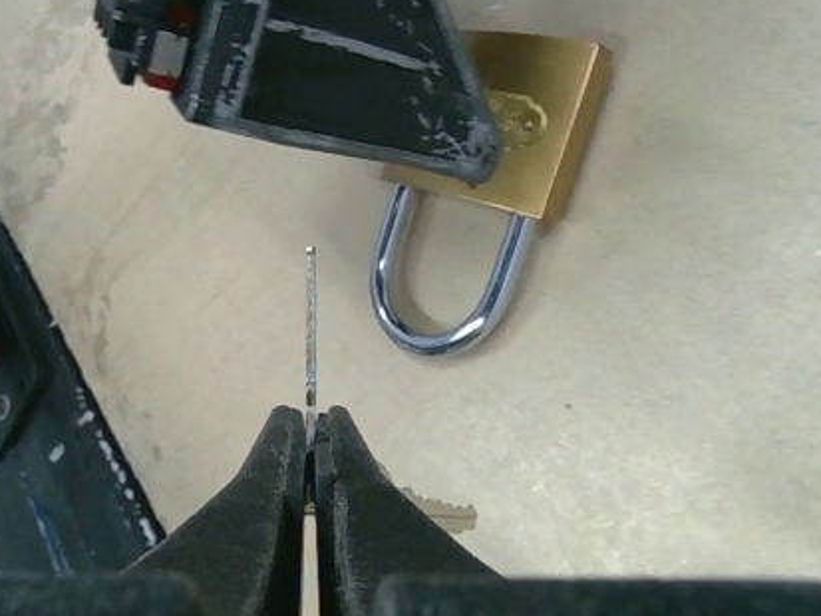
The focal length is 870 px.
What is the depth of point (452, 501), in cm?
26.4
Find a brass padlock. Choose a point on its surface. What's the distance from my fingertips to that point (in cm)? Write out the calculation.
Where the fingertips would meet: pixel (310, 424), depth: about 15.0 cm
Brass padlock: pixel (541, 72), depth: about 24.5 cm
Ahead = object depth - fingertip depth = 24.5 - 15.0 = 9.5 cm
Right of the fingertips: about 6.5 cm
Down from the fingertips: about -9.0 cm
Distance = sqrt(ahead^2 + right^2 + down^2) = sqrt(9.5^2 + 6.5^2 + (-9.0)^2) = 14.6 cm
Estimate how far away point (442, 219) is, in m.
0.281
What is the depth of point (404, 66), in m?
0.203
